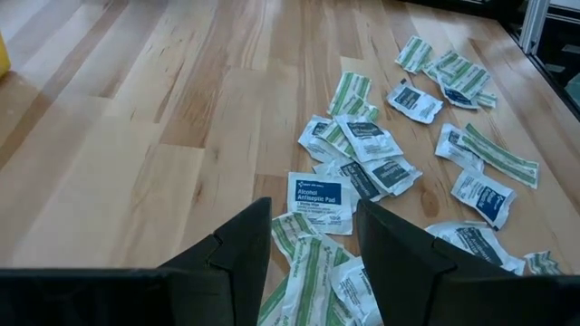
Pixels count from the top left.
**How far are the tips of the gripper jaws from the blue label at column 314, row 192, in millimeters? No need to be exact.**
Approximately 129mm

